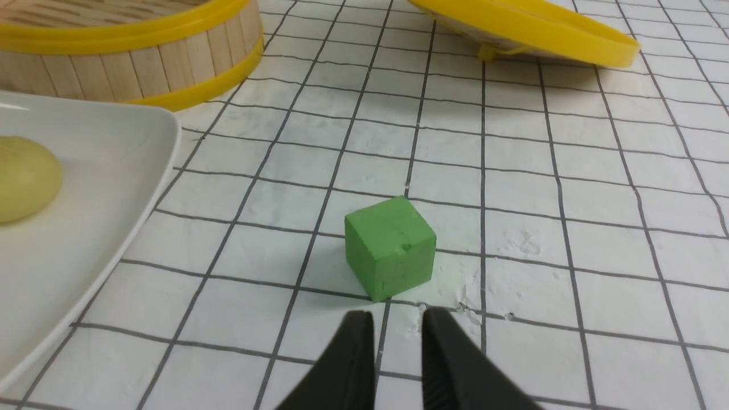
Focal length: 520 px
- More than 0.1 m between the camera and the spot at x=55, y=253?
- yes
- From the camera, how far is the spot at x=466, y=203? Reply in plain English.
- Approximately 0.322 m.
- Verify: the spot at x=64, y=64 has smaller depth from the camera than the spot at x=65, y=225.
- no
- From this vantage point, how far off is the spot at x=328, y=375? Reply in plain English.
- 0.086 m from the camera.
